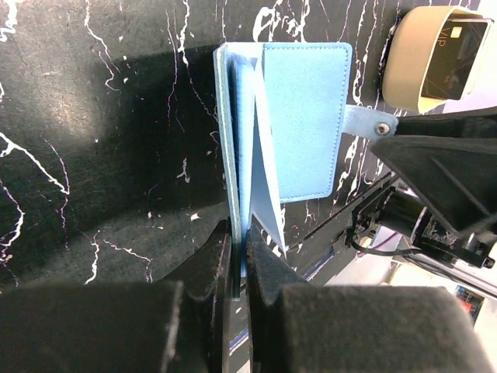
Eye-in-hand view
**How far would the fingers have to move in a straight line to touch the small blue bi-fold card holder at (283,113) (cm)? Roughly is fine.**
8

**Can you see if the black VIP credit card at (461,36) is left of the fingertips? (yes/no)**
No

